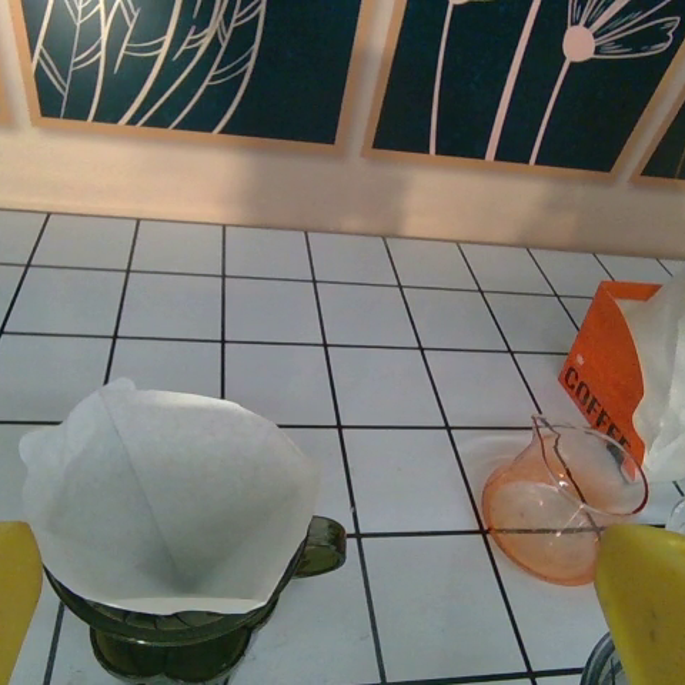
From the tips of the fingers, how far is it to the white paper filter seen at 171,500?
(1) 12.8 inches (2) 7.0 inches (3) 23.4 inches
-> 2
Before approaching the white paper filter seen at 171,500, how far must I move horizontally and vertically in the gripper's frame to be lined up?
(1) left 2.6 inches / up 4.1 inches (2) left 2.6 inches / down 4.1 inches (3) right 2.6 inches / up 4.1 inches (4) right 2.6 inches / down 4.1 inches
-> 2
